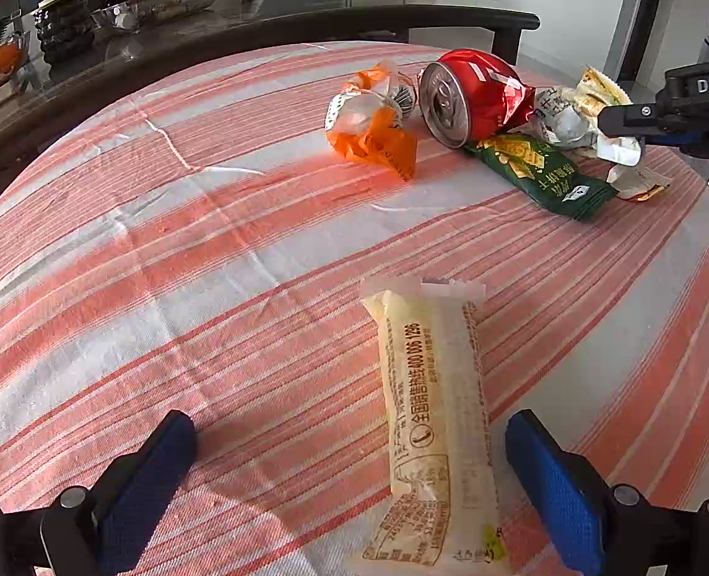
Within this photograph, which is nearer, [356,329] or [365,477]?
[365,477]

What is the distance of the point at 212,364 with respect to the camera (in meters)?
0.122

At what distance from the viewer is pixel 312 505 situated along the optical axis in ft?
0.307

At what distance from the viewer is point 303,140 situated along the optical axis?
0.217 m

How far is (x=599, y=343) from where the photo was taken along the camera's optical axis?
0.130 m

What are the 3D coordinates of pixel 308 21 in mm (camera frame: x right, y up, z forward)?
(-55, 330, 382)

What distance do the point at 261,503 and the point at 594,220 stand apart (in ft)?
0.689

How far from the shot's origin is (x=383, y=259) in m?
0.154

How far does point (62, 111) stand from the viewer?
0.885 feet

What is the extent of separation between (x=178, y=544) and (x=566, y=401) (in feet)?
0.443

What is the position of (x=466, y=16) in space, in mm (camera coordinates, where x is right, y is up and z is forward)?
(190, 469, 508)

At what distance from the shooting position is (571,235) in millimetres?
172

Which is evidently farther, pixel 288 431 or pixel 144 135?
pixel 144 135

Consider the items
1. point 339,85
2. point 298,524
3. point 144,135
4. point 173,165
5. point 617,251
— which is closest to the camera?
point 298,524

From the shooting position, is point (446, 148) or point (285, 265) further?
point (446, 148)

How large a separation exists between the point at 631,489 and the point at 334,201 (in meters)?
0.163

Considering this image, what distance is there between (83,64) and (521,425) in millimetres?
594

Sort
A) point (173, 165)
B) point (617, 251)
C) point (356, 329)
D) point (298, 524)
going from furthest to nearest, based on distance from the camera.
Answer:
point (173, 165), point (617, 251), point (356, 329), point (298, 524)

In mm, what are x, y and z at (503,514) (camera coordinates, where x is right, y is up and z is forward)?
(44, -66, 91)

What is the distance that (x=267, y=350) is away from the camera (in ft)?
0.415

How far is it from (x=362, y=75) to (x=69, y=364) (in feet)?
0.728

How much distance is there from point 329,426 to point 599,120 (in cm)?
21.3

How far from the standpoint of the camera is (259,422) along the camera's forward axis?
0.358ft
